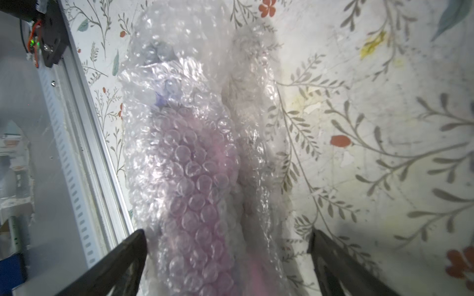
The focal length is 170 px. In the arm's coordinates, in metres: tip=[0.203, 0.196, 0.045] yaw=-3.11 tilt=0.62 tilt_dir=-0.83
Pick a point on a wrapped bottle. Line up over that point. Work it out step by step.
Wrapped bottle: pixel (194, 179)
Where the gripper would land: (251, 215)
Error right in the picture ~ -0.019 m
Error up in the picture ~ 0.033 m
Picture right, in the arm's axes = (cos(yaw), sin(yaw)) = (cos(-3.11), sin(-3.11)) = (-1.000, -0.032)
Picture up, in the arm's axes = (-sin(yaw), cos(yaw)) = (0.032, -1.000)
Move = error right * picture right + error up * picture up = -0.019 * (-1.000, -0.032) + 0.033 * (0.032, -1.000) = (0.020, -0.032) m
Goal = tip + move = (0.203, 0.196) + (0.020, -0.032) = (0.223, 0.164) m
Length of the move = sqrt(0.020**2 + (-0.032)**2) = 0.038 m
Already lined up (within 0.02 m)? 0.038 >= 0.02, so no
